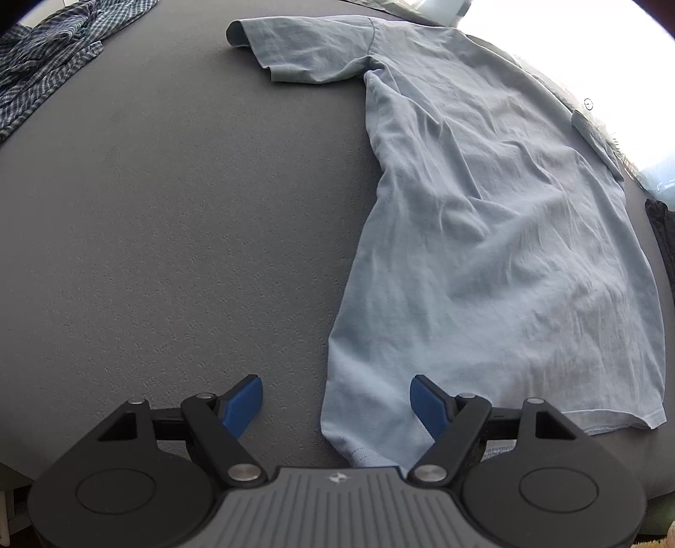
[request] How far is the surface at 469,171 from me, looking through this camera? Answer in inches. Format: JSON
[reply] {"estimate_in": 9.9}
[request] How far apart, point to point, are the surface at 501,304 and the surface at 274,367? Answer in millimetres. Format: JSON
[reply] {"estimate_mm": 165}
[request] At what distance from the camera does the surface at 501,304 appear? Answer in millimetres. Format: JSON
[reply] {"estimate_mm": 209}
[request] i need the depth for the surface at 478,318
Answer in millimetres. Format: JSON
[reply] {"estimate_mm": 205}
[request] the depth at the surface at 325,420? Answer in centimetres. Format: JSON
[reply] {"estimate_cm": 16.8}
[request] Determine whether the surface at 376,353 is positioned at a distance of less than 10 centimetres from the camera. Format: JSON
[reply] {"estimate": false}
